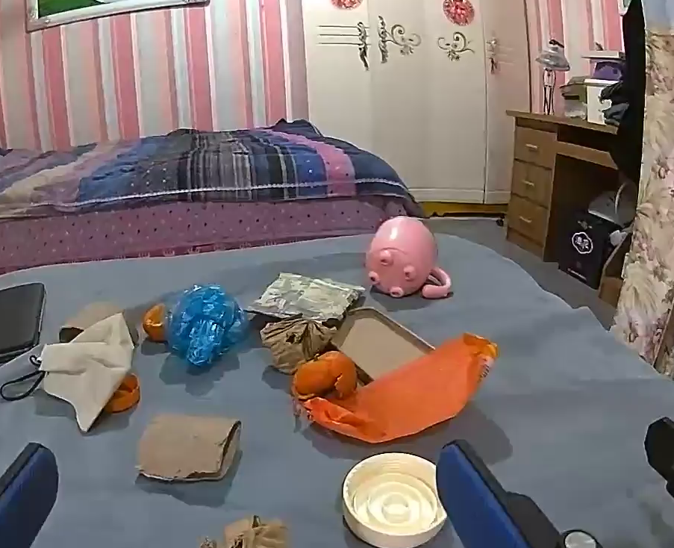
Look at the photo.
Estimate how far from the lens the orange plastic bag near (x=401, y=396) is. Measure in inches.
about 12.3 in
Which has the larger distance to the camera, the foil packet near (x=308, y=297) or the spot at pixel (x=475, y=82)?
the spot at pixel (x=475, y=82)
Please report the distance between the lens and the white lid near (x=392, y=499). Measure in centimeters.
about 23.8 cm
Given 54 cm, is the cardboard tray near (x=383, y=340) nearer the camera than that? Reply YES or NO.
YES
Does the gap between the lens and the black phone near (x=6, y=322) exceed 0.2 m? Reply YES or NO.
YES
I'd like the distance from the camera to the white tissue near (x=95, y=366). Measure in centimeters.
about 30.1 cm
